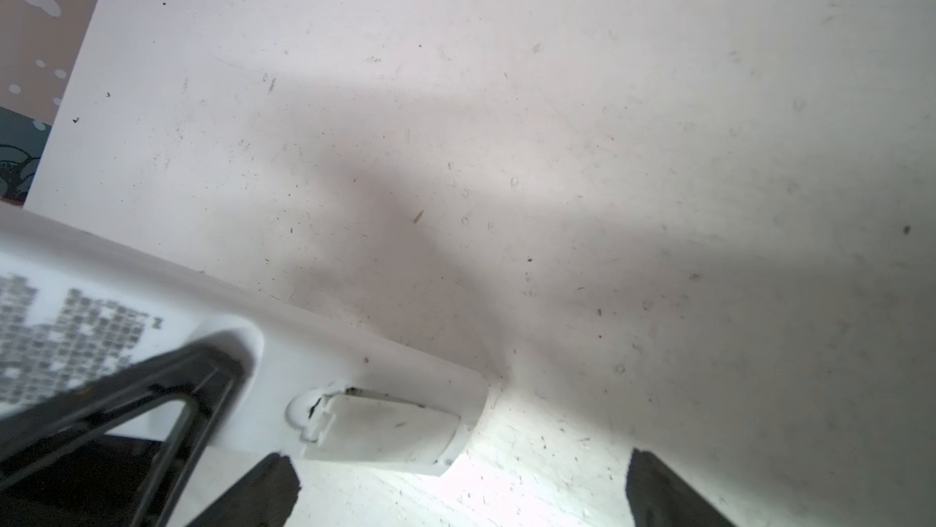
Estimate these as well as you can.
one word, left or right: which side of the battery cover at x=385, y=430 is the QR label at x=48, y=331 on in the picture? left
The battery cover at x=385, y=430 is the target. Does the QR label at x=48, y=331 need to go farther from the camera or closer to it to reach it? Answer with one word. farther
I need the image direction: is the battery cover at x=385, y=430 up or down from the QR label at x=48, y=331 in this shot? down
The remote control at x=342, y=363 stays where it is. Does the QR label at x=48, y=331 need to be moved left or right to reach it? right
